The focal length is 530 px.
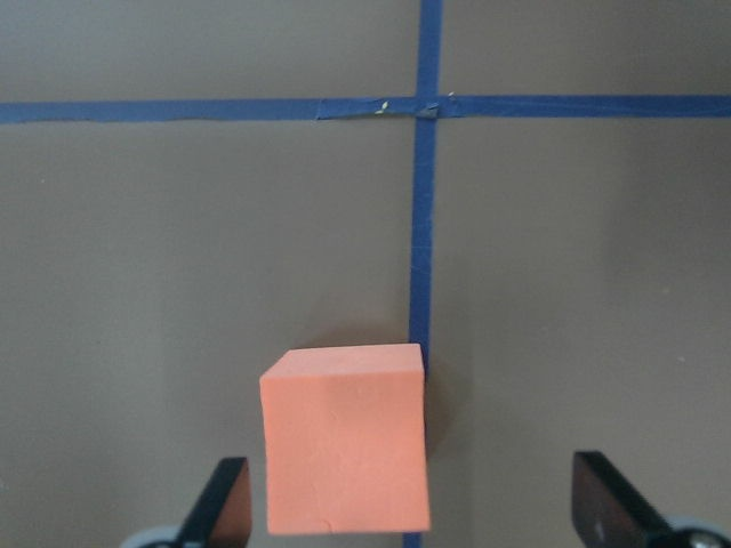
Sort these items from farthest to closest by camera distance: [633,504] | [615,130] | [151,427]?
[151,427], [615,130], [633,504]

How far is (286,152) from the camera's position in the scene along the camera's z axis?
24.6 centimetres

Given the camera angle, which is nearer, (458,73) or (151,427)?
(458,73)

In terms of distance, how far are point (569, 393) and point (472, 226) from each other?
0.293ft

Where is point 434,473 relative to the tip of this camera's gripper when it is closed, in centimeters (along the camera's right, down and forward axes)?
(2.0, 3.6, 9.1)

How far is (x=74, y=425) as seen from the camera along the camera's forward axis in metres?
0.26

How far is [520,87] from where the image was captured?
0.776 feet

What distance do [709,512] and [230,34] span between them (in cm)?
31.4

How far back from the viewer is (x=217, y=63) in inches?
9.65

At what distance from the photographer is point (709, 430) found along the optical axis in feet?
0.80

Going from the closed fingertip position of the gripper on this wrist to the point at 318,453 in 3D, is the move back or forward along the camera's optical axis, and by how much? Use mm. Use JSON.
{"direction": "forward", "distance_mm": 32}

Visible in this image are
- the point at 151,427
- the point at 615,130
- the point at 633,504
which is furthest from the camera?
the point at 151,427

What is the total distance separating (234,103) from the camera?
0.25 m

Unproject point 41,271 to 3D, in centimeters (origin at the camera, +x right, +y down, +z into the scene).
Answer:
(-15.8, -0.2, 25.8)

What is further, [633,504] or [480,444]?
[480,444]

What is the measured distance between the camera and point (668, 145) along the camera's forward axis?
235mm

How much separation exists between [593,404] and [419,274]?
100mm

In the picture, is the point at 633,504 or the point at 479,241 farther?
the point at 479,241

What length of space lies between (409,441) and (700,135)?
185mm

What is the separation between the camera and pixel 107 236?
0.25m

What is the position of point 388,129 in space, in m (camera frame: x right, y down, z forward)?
(0.010, -0.067, 0.242)

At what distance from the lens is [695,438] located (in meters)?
0.24

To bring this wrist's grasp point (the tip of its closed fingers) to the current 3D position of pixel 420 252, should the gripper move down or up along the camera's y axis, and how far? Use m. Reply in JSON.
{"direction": "up", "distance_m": 0.068}

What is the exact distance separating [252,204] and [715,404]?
232 mm

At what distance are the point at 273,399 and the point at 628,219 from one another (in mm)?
173

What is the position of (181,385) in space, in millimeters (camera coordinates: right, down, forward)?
(-90, 53, 257)

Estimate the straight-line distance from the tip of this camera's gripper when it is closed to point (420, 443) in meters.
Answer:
0.03
